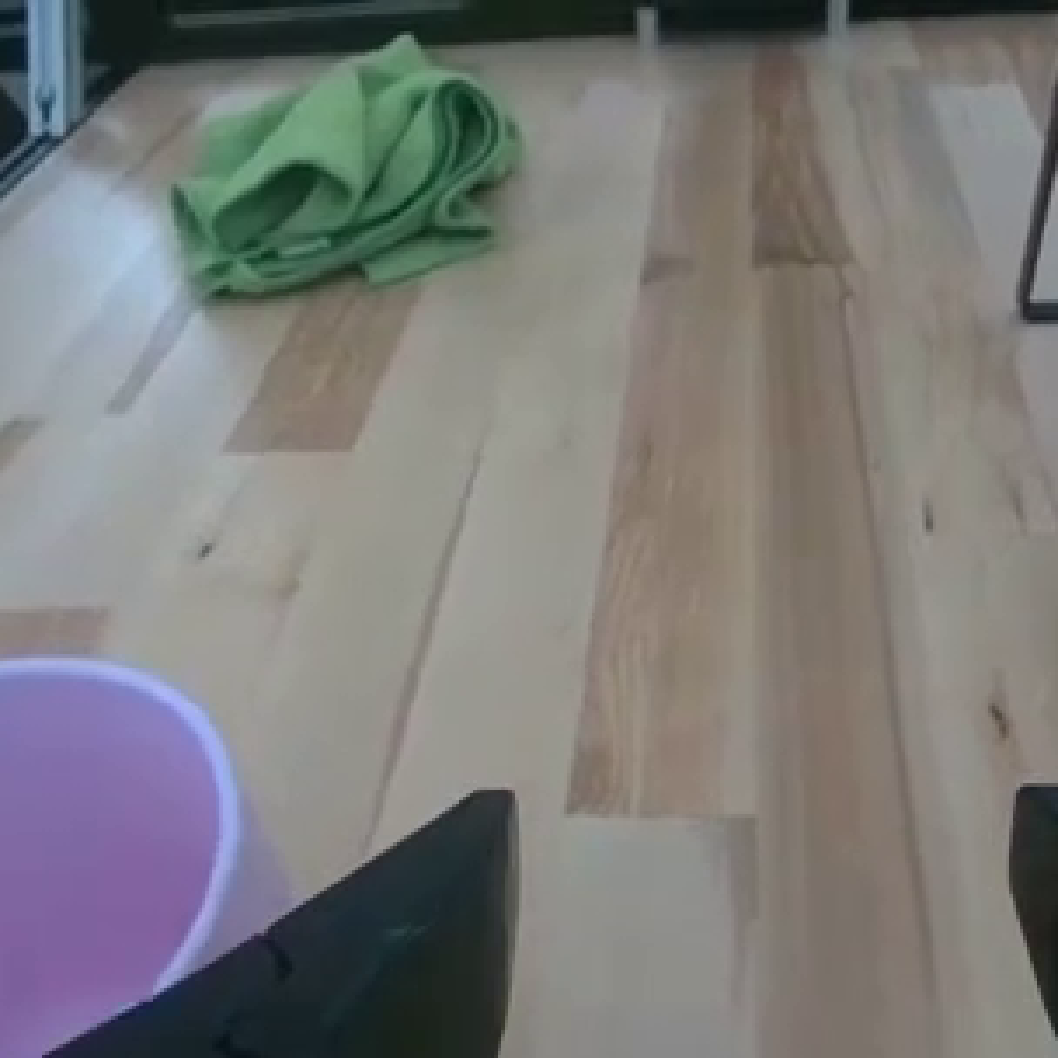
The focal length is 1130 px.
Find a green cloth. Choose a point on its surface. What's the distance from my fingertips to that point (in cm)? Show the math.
Where the fingertips would meet: at (766, 828), depth ≈ 10.9 cm
Green cloth: at (332, 179), depth ≈ 44.0 cm
Forward = object depth - fingertip depth = 44.0 - 10.9 = 33.1 cm
Right of the fingertips ≈ -13.8 cm
Down from the fingertips ≈ -19.7 cm
Straight-line distance = √(forward² + right² + down²) = √(33.1² + (-13.8)² + (-19.7)²) = 40.9 cm
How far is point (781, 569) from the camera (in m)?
0.320
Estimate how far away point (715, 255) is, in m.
0.453
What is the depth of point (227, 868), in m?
0.149
